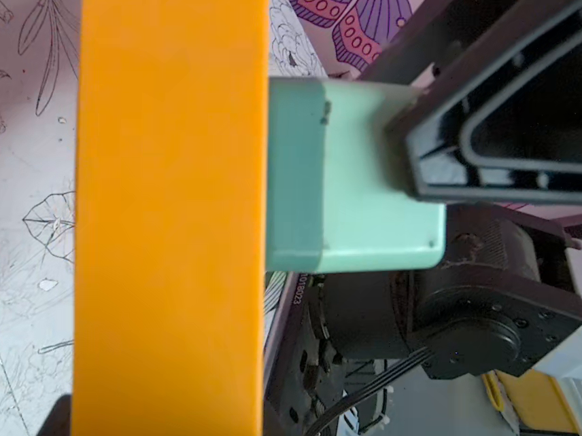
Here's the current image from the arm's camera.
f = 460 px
- So which is further, the spot at (344,237) or the spot at (96,5)?
- the spot at (344,237)
- depth from camera for the spot at (49,145)
- 192 millimeters
- Next, the distance between the spot at (49,145) and the spot at (158,234).
- 162 millimeters
- Tell me how far it is between the spot at (96,5) and the spot at (344,237).
- 63 millimeters
- When you look at this picture and think about how far things are from the camera, which would you say is nearer, the spot at (158,234) or the spot at (352,86)?
- the spot at (158,234)
- Depth reading at the spot at (246,219)?
- 66 millimeters
- Estimate the distance that separates the spot at (217,432) and the spot at (352,86).
- 67 millimeters
- How far off is the spot at (217,432) from whoever took this picture?
- 70 millimeters
